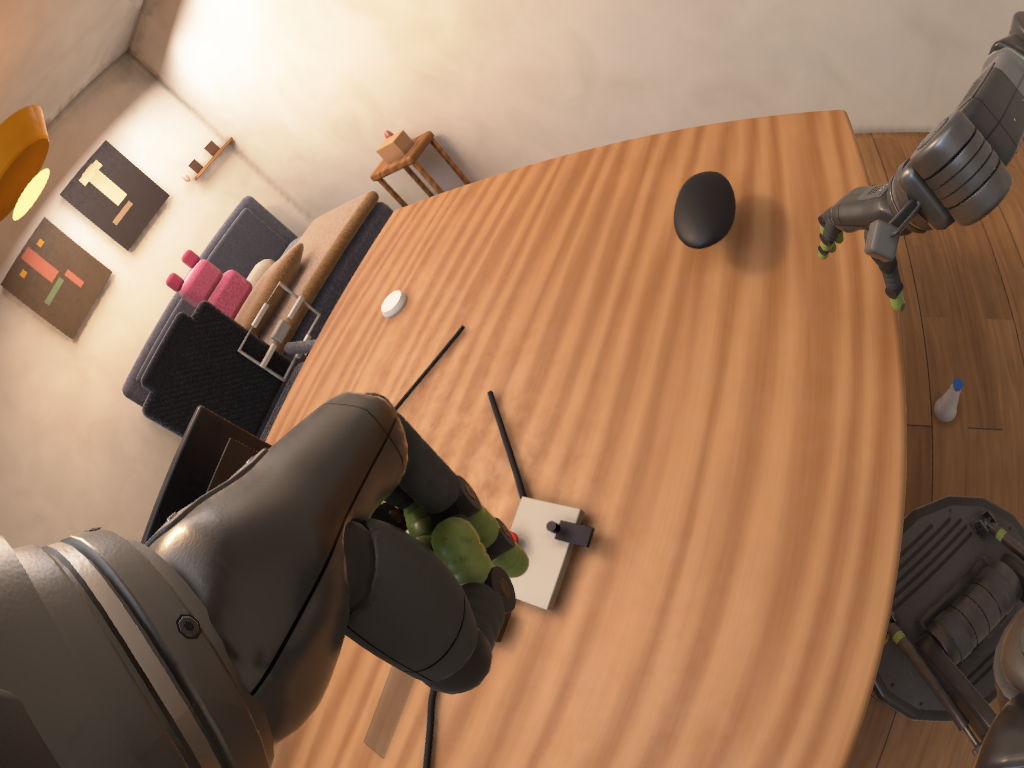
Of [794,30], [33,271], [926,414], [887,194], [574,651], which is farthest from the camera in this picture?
[33,271]

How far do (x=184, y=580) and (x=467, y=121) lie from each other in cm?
292.0

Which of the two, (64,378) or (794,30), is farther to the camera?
(64,378)

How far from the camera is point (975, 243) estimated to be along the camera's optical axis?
103.7 centimetres

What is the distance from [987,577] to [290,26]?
378.6 centimetres

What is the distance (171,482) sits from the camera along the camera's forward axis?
93.0 centimetres

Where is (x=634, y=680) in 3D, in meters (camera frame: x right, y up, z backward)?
(0.162, -0.392, -0.505)

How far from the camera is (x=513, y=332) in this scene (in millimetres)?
979

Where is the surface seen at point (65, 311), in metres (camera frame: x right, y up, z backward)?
(-3.285, 0.533, -2.209)

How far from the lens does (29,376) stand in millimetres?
2025

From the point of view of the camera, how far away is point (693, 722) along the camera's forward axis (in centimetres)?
43.4

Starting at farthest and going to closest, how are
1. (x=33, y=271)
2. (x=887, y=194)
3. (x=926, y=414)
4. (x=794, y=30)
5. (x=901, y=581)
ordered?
(x=33, y=271), (x=794, y=30), (x=926, y=414), (x=901, y=581), (x=887, y=194)

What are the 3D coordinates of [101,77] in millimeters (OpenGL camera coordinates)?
(-3384, 2527, -2069)

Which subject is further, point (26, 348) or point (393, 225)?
point (26, 348)

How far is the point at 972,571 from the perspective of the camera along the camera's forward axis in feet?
1.831

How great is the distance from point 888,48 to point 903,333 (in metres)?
1.326

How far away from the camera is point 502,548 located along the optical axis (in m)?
0.168

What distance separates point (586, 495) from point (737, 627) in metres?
0.307

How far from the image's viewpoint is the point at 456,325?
3.629 feet

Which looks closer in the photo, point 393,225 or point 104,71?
point 393,225

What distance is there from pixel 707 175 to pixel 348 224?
2.284 metres

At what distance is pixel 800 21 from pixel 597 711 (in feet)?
7.861

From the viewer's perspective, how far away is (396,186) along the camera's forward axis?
10.566 feet
